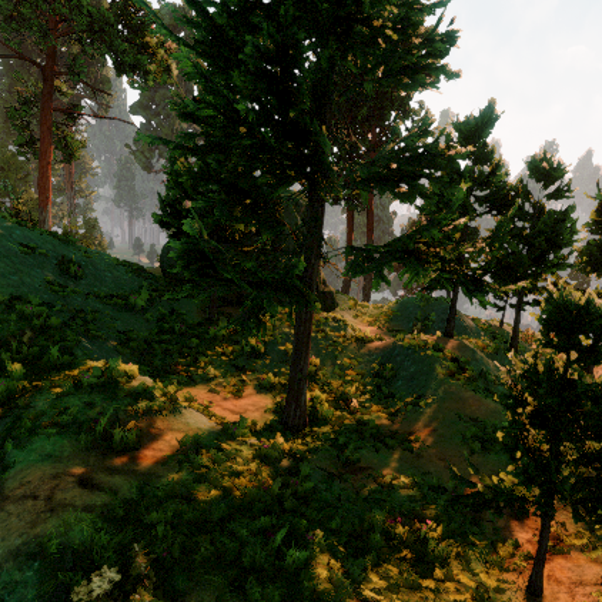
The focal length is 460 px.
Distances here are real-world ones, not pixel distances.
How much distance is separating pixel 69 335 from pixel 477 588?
8.37 metres

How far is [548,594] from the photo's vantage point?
4.74 meters

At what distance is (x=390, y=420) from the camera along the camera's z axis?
9.95 meters

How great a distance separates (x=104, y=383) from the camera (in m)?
7.37

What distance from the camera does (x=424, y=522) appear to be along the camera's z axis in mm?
6212

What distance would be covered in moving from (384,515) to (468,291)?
3.66m

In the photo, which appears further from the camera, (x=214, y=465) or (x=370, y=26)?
(x=370, y=26)

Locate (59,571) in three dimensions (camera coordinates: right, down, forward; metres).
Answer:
(-2.16, 2.46, 4.17)

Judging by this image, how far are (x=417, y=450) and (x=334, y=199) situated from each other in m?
22.7

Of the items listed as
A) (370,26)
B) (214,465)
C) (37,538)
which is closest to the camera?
(37,538)

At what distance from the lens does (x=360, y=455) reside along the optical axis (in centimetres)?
832

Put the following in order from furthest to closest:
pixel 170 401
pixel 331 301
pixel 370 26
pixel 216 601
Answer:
pixel 331 301
pixel 170 401
pixel 370 26
pixel 216 601

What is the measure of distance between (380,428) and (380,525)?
3.80 m

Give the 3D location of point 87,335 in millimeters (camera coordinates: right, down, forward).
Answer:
(-4632, 853, 10780)

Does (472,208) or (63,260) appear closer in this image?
(472,208)

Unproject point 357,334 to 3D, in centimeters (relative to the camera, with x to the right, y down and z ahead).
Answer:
(177, 107, 1373)

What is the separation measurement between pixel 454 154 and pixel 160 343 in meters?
8.35

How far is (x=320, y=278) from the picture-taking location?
17.1 metres

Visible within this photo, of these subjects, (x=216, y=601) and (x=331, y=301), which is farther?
(x=331, y=301)

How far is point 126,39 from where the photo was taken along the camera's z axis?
33168mm

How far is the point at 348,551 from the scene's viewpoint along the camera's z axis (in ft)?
17.2

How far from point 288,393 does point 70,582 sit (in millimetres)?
5457

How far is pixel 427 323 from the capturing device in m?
18.3
